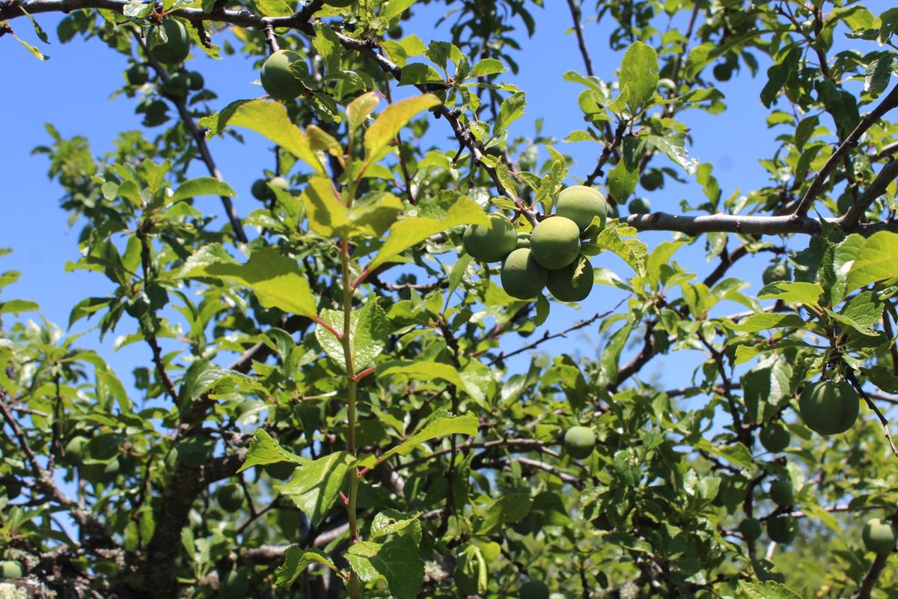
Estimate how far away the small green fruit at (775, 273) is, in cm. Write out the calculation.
Edges: (762, 276), (791, 270)
True size ~ 3.5 cm
Size in the image = sqrt((791 - 762)**2 + (276 - 270)**2) = 30 px
Focal length ~ 990 px
Depth = focal length * true size / size in the image = 990 * 3.5 / 30 = 115.5 cm
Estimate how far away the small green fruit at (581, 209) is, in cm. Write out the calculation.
Edges: (554, 209), (608, 209)
True size ~ 3.5 cm
Size in the image = 608 - 554 = 54 px
Depth = focal length * true size / size in the image = 990 * 3.5 / 54 = 64.2 cm
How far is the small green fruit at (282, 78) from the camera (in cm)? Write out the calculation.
Edges: (282, 50), (282, 101)
True size ~ 3.8 cm
Size in the image = 101 - 50 = 51 px
Depth = focal length * true size / size in the image = 990 * 3.8 / 51 = 73.8 cm
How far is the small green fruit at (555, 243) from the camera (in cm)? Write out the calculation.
Edges: (555, 215), (555, 270)
True size ~ 3.4 cm
Size in the image = 270 - 215 = 55 px
Depth = focal length * true size / size in the image = 990 * 3.4 / 55 = 61.2 cm
